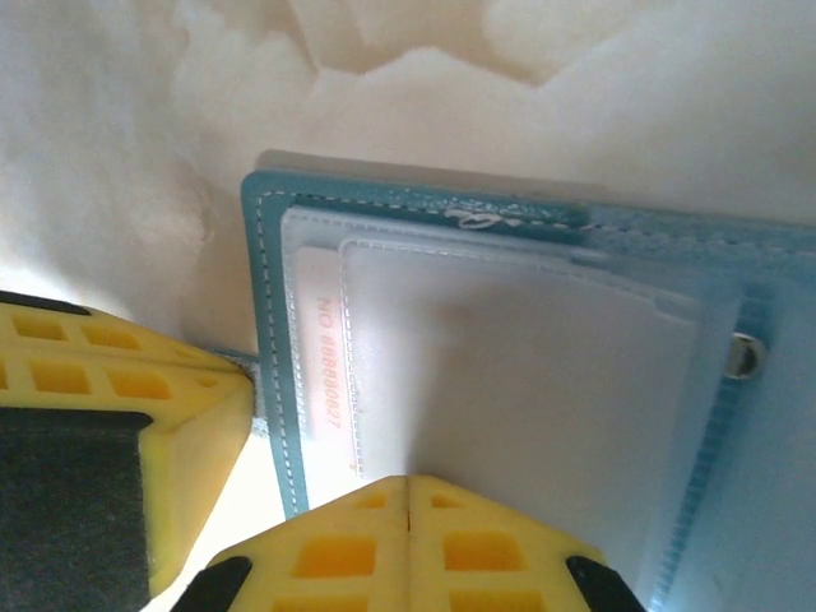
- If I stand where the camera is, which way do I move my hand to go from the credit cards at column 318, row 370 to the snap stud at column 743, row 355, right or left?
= right
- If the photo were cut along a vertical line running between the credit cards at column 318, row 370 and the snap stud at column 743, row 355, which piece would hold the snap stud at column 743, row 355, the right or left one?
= right
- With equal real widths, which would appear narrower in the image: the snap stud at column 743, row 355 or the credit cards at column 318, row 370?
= the credit cards
